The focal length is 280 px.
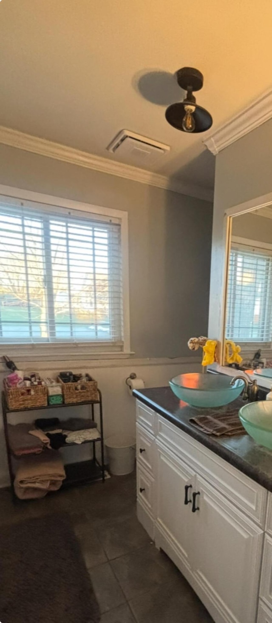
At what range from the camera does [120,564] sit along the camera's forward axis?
1441 mm

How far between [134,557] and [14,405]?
1.09 metres

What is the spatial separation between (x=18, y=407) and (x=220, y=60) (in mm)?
2119

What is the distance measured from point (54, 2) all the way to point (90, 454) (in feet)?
8.60

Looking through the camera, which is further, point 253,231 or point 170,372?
point 170,372

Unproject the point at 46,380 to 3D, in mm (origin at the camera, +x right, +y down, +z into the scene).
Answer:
(-657, 500, 2041)

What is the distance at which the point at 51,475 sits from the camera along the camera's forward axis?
6.10ft

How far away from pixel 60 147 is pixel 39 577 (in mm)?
2485

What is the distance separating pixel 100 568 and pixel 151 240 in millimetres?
2160

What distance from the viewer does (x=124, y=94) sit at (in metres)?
1.42

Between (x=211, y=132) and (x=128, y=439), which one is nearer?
(x=211, y=132)

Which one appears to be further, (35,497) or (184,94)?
(35,497)

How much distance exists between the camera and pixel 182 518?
1281 mm

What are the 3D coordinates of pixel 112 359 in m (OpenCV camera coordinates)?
(-0.19, 0.39, 2.30)

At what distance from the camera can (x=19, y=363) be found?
2.00 meters

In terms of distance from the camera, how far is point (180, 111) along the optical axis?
1.25 meters

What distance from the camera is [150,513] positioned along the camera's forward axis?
1577 mm

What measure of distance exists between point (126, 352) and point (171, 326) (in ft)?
1.58

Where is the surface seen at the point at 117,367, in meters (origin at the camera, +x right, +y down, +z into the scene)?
(-0.15, 0.46, 2.32)

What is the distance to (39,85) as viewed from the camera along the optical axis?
138 centimetres

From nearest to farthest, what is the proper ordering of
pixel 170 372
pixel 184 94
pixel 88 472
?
1. pixel 184 94
2. pixel 88 472
3. pixel 170 372

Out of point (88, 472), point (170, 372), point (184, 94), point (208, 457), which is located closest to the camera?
point (208, 457)

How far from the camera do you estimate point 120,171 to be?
2.19 m
